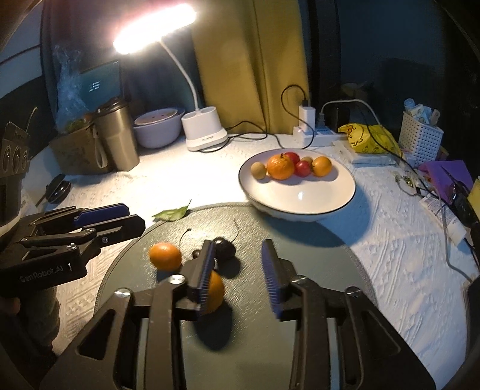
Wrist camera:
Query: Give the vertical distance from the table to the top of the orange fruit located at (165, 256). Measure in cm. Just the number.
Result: 3.0
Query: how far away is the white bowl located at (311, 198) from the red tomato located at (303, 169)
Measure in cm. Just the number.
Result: 5.4
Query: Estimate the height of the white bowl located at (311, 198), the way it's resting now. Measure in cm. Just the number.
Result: 3.4
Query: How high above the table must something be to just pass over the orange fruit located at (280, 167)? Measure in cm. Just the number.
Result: 4.0
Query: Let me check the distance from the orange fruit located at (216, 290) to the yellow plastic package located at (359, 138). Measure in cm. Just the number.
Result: 37.4
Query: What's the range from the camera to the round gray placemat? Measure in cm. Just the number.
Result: 12.4
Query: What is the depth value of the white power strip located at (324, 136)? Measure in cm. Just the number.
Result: 38.1
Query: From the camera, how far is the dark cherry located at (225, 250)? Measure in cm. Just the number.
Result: 18.4
